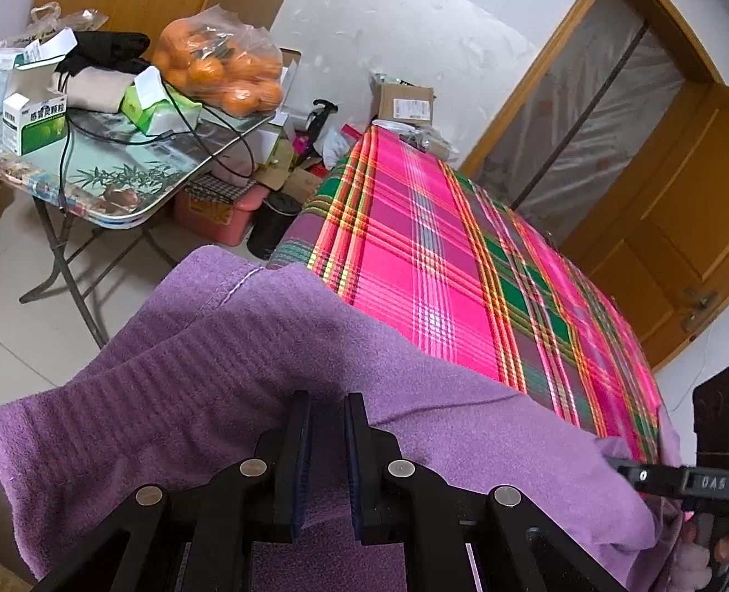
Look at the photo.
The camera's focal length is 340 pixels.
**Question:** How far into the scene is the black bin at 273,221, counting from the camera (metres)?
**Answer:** The depth is 1.117 metres.

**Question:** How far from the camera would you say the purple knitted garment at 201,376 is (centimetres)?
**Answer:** It's 9.8 centimetres away.

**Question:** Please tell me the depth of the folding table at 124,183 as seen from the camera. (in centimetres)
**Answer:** I'd estimate 33.2 centimetres.

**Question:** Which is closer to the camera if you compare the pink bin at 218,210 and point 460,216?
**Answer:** Point 460,216 is the nearer one.

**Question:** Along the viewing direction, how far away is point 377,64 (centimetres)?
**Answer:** Point 377,64 sits about 110.2 centimetres away.

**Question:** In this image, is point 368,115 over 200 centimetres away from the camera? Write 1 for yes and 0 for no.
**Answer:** 0

